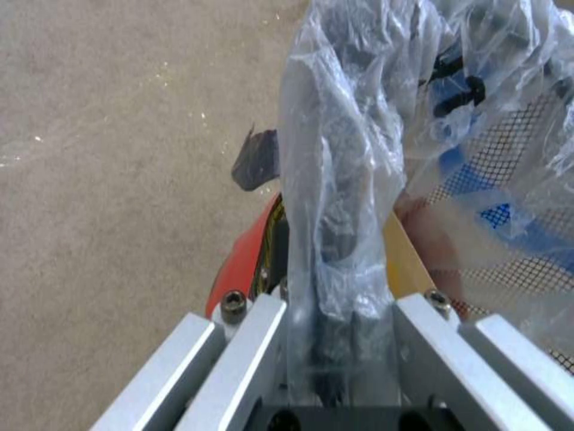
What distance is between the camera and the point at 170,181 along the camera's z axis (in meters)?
0.533

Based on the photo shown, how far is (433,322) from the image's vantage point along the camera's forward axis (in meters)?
0.079

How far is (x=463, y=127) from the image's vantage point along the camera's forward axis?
0.540 ft

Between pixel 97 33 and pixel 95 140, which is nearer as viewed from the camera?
pixel 95 140

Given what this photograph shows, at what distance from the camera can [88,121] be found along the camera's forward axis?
1.700ft

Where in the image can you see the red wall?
(240, 270)

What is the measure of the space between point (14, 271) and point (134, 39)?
0.432 meters

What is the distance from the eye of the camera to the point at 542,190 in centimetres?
16.2

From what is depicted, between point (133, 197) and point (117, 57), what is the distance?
265 mm

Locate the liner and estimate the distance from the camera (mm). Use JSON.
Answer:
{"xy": [478, 149], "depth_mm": 177}

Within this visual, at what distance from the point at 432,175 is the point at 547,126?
63 mm

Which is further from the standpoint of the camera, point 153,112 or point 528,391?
point 153,112

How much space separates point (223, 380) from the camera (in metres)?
0.066

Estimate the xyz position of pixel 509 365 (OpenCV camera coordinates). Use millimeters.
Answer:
(52, 27, 68)

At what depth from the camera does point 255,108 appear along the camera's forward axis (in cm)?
70.5

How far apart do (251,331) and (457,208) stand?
18.0 centimetres

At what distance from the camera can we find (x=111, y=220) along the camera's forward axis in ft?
1.518

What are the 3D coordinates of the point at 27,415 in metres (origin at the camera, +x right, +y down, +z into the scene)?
(-0.300, 0.175, 0.337)
